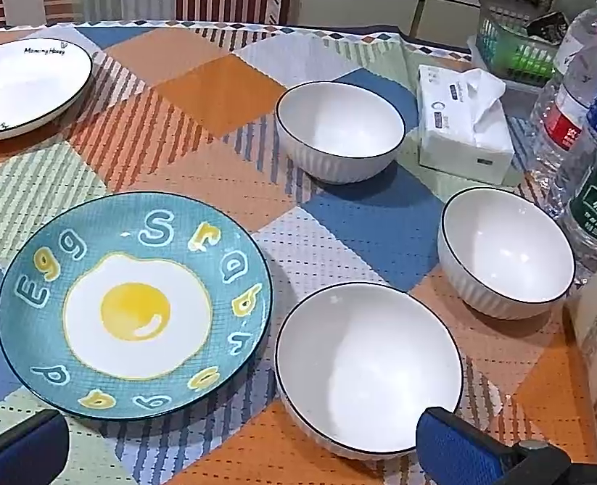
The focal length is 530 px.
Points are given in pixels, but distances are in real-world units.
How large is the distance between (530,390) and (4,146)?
0.55 meters

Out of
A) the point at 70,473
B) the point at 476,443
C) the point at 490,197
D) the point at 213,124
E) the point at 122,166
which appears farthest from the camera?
the point at 213,124

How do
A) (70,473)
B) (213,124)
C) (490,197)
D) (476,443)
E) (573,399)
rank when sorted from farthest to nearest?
(213,124) → (490,197) → (573,399) → (70,473) → (476,443)

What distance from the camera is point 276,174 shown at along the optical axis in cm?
51.8

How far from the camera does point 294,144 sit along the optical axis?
464 millimetres

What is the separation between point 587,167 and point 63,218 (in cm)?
46.0

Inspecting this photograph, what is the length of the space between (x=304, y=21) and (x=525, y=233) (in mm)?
1171

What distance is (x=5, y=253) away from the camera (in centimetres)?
41.7

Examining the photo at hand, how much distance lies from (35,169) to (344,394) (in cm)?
36.2

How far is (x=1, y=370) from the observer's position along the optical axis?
34.7 centimetres

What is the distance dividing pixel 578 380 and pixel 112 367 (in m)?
0.37

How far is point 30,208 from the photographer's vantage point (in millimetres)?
454

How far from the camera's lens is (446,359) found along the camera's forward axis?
0.34 metres

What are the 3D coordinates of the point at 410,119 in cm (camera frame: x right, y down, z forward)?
(13.0, -14.1, 60.3)

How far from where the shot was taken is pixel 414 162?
555 mm

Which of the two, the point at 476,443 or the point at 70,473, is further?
the point at 70,473

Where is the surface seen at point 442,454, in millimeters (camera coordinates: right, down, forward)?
(36, 51, 122)

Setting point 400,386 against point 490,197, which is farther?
point 490,197

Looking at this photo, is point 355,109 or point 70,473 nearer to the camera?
point 70,473

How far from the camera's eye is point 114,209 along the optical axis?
1.406 feet

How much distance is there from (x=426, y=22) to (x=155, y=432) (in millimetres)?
1408

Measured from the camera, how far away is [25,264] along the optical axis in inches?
14.93

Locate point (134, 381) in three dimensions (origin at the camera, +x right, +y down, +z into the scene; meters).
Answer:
(-0.111, 0.095, 0.350)
